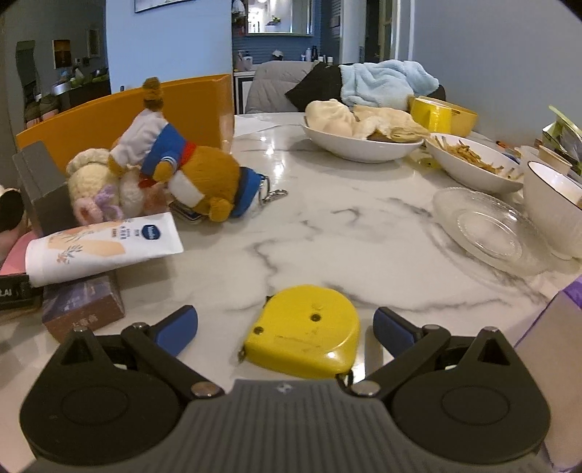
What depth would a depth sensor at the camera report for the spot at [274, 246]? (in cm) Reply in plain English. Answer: I'd estimate 20.5 cm.
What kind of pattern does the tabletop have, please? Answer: Grey marble-like veining
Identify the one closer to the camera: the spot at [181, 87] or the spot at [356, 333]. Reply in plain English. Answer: The spot at [356, 333] is the nearer one.
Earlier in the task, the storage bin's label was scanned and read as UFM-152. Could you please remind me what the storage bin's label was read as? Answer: UFM-152
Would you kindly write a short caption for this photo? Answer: A robot gripper reaches toward a small round object on a cluttered table with plush toys and bowls.
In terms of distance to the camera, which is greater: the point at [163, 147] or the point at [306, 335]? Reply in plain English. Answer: The point at [163, 147] is the farther one.
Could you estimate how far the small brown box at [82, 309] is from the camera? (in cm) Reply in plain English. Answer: Approximately 12.4 cm.
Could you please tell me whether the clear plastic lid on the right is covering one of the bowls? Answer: No, it isn't.
